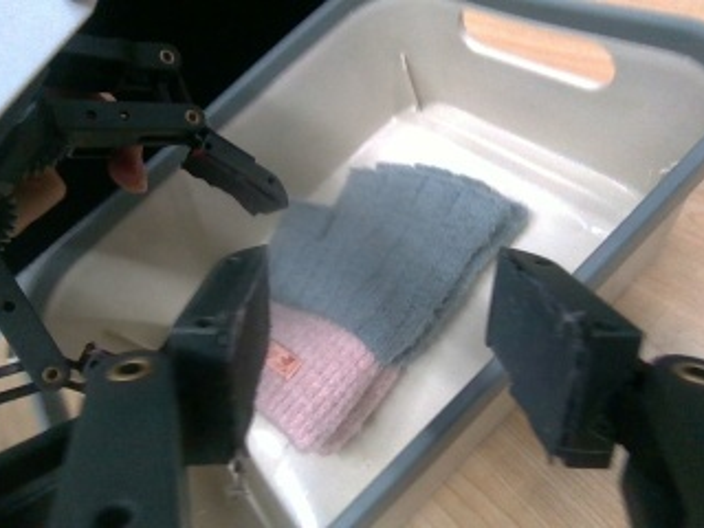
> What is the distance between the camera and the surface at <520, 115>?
The surface at <520, 115> is at a depth of 258 mm.
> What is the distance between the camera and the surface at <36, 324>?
The surface at <36, 324> is at a depth of 139 mm.
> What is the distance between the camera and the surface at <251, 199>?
The surface at <251, 199> is at a depth of 191 mm.
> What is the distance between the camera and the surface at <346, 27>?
The surface at <346, 27> is at a depth of 262 mm.
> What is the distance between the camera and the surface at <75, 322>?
The surface at <75, 322> is at a depth of 239 mm.
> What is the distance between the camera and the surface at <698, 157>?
The surface at <698, 157> is at a depth of 141 mm.
